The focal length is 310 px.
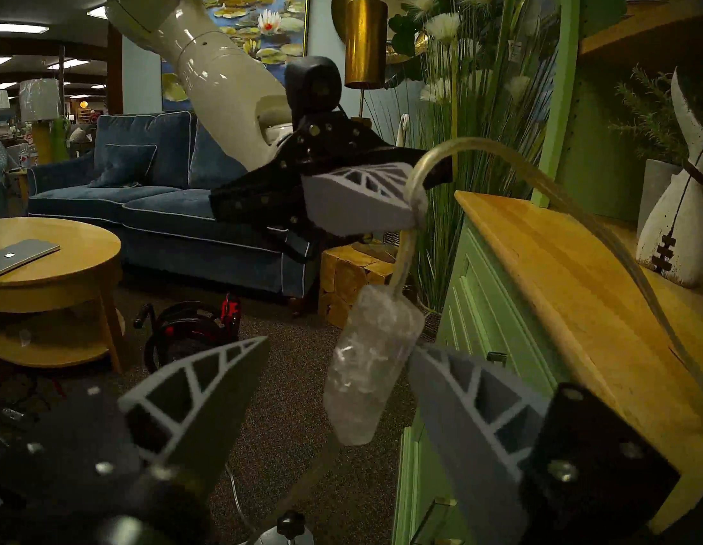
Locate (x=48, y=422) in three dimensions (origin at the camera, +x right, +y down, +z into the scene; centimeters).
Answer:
(-6.4, 3.3, 5.1)

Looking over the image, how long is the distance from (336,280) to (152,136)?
5.605ft

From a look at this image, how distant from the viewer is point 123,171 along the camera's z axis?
6.159ft

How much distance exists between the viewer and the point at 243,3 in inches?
72.24

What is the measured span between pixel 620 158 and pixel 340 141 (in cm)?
63.5

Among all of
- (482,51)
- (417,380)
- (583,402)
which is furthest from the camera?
(482,51)

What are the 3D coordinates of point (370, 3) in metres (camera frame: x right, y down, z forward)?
(0.108, -1.351, 1.359)

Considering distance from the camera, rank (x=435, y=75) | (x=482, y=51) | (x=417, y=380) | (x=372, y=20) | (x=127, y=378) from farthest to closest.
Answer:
1. (x=372, y=20)
2. (x=435, y=75)
3. (x=127, y=378)
4. (x=482, y=51)
5. (x=417, y=380)

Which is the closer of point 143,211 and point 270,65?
point 143,211

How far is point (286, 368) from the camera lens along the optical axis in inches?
48.27

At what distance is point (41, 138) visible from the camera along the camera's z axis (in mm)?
1893

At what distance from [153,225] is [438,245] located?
1373 millimetres

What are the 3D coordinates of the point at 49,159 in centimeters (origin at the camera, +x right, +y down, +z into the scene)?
(-248.4, -91.5, 200.6)

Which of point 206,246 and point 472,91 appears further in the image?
point 206,246

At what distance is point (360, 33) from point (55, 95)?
2588 millimetres

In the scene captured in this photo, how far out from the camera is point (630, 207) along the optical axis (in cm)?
54.0

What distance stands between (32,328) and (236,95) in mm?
1470

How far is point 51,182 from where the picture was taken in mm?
1695

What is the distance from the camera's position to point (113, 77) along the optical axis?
223.4cm

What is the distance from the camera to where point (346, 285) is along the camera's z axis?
143.3cm

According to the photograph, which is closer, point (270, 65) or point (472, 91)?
point (472, 91)

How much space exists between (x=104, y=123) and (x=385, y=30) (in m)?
2.074

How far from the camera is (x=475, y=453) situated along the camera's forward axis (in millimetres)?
72
